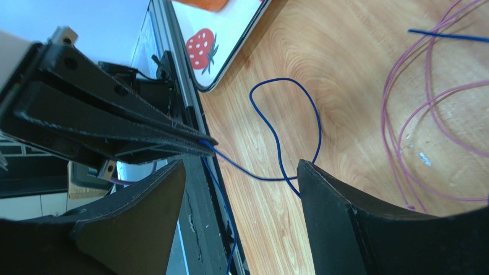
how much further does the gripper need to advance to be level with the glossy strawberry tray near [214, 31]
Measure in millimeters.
244 millimeters
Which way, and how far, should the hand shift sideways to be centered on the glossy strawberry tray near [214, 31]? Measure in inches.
Left 1.4 inches
